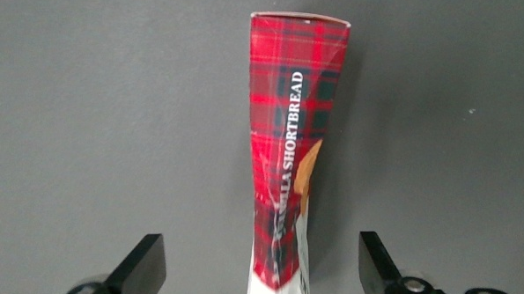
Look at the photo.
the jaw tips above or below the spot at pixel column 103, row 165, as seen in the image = below
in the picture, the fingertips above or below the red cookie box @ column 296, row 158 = below
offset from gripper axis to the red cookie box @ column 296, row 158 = 17 mm right; 43 mm up
